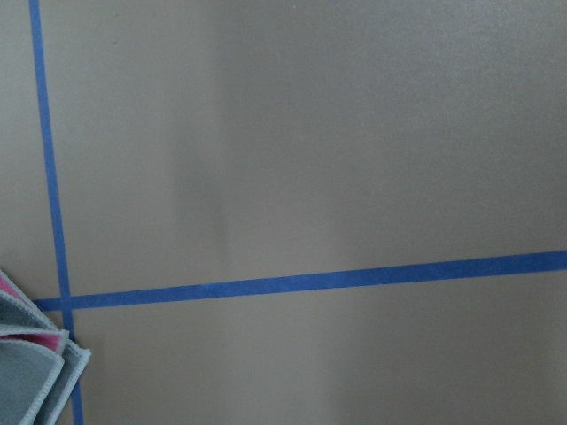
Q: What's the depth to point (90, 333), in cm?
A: around 30.8cm
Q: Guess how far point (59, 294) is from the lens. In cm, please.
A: around 31.9cm
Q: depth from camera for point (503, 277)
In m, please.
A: around 0.221m
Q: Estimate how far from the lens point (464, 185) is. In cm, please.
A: around 22.8cm
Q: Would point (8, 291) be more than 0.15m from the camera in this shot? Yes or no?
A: yes
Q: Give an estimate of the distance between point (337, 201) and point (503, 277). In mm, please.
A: around 100mm
